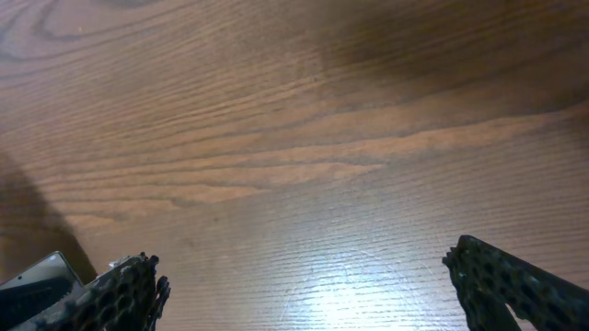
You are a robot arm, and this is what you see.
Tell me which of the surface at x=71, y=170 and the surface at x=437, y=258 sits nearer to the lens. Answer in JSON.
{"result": "surface at x=437, y=258"}
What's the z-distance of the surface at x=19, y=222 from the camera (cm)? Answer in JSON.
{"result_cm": 37.0}
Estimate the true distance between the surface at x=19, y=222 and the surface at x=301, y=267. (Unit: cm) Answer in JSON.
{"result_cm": 36.5}
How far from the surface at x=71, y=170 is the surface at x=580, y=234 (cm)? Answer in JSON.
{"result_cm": 47.7}
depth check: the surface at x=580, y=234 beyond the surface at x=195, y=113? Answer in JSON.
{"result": false}
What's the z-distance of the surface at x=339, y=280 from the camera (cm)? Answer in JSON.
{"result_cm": 25.1}
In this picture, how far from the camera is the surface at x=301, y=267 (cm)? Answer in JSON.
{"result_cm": 26.2}
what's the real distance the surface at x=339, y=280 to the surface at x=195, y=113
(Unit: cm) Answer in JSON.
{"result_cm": 20.5}
